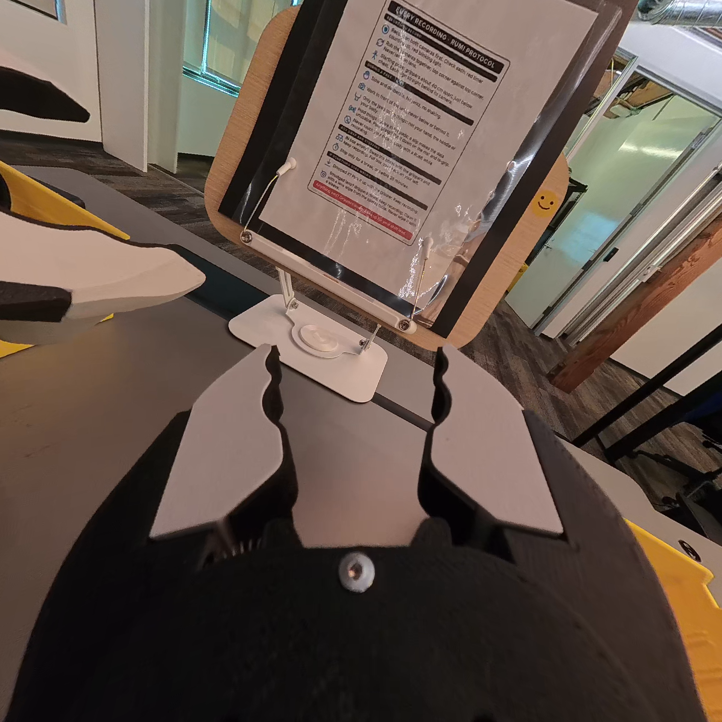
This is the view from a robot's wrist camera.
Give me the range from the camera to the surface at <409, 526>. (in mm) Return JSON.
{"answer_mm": 304}
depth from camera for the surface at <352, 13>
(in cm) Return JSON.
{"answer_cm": 28.1}
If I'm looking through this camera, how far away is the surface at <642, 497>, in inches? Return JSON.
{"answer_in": 21.1}
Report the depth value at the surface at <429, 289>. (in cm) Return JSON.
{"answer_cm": 32.5}
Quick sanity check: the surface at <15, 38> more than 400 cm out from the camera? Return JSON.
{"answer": false}
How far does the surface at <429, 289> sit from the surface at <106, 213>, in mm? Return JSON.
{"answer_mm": 554}
